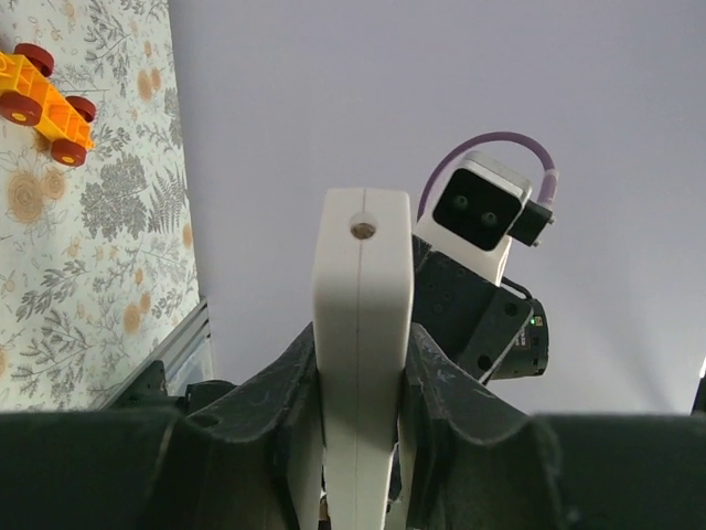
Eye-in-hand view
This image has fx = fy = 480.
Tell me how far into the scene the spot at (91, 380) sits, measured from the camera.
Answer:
Somewhere near 510 millimeters.
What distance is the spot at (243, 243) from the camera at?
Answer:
The camera is 838 millimeters from the spot at (243, 243).
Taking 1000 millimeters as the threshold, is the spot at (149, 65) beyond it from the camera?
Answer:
no
